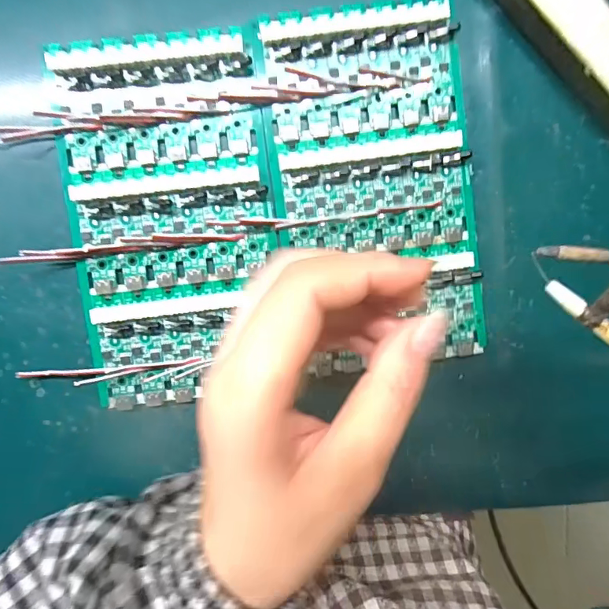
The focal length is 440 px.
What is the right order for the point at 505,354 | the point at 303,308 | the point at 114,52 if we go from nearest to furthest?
the point at 303,308 < the point at 114,52 < the point at 505,354

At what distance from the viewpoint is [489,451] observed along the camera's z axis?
25.5cm

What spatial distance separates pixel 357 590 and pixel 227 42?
0.291 metres

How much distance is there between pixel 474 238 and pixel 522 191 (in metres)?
0.039

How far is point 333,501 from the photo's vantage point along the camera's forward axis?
0.135 m

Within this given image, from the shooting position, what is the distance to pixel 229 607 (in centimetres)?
14.6

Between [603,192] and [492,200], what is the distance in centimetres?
6.2

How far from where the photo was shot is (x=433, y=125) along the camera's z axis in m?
0.236

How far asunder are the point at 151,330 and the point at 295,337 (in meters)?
0.131

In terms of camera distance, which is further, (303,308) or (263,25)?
(263,25)

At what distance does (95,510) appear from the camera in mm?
201

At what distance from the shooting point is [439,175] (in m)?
0.238

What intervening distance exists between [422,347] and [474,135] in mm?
150

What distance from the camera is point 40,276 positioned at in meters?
0.233

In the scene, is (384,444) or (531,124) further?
(531,124)

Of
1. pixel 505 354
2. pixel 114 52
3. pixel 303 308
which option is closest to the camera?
pixel 303 308

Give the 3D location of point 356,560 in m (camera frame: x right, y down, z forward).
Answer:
(0.033, 0.163, 0.274)

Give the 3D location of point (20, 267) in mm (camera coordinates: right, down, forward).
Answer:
(-148, -19, 231)

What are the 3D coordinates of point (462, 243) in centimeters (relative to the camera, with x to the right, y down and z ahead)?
(8.7, -3.3, 24.3)

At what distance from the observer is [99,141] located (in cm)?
22.8

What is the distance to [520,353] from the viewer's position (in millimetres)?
251

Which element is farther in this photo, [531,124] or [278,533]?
[531,124]

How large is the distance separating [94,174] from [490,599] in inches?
13.15
